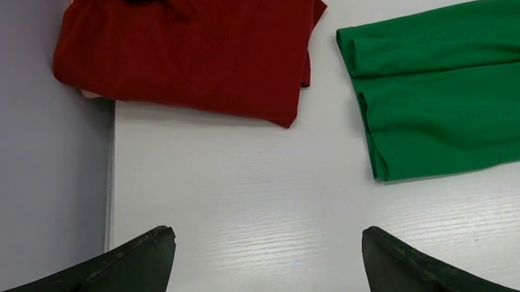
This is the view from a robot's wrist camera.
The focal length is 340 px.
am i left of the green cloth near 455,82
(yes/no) yes
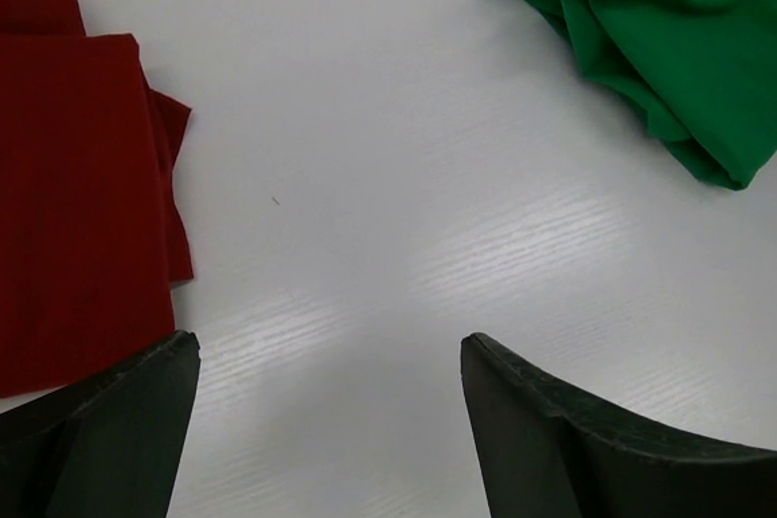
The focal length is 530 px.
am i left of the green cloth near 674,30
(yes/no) yes
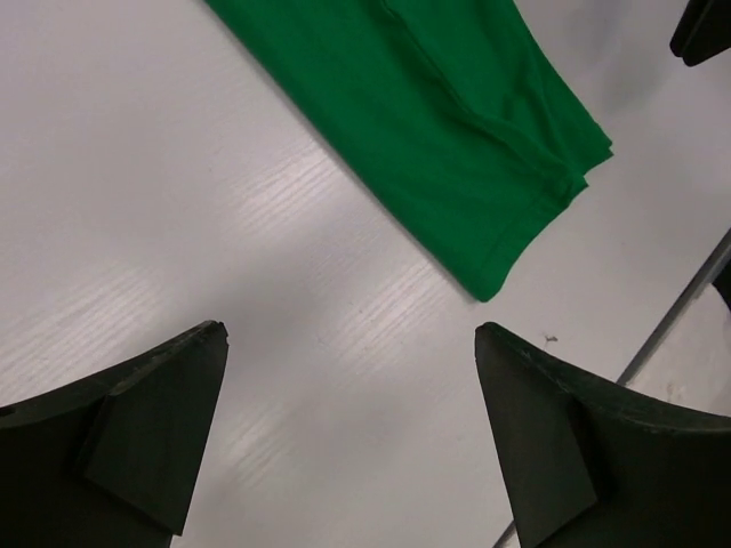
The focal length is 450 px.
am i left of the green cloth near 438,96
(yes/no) yes
